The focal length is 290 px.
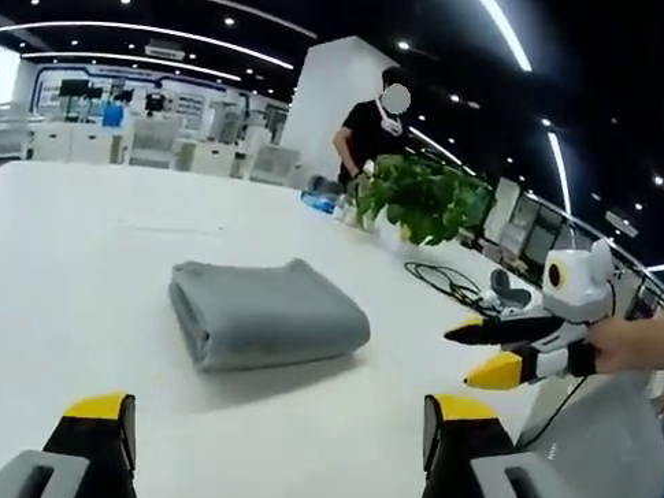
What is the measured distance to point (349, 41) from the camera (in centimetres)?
307.2

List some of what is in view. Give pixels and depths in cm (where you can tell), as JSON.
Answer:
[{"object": "person", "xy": [373, 140], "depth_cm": 168.4}, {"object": "potted plant", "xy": [420, 199], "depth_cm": 76.7}, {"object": "grey towel", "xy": [266, 313], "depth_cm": 24.4}, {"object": "black cable", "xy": [452, 283]}]

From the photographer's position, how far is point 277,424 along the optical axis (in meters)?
0.195

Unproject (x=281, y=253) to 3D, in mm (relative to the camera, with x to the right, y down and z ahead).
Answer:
(-94, 9, 533)

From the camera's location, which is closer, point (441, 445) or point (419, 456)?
point (441, 445)

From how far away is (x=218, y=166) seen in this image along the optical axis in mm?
2591

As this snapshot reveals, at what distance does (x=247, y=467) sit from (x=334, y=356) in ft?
0.538

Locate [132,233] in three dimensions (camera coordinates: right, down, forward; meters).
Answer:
(-0.324, -0.031, 0.393)

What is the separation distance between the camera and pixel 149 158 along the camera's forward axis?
85.59 inches

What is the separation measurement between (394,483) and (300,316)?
6.93 inches

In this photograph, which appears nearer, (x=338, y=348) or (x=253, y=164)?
(x=338, y=348)

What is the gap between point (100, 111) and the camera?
3.710 metres

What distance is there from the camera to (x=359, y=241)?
824 millimetres

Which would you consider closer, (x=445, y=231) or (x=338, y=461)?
(x=338, y=461)

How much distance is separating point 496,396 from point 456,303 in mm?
317

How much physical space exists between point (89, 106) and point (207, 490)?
6.285m

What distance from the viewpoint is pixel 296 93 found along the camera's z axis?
3811mm

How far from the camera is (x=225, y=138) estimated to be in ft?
10.599
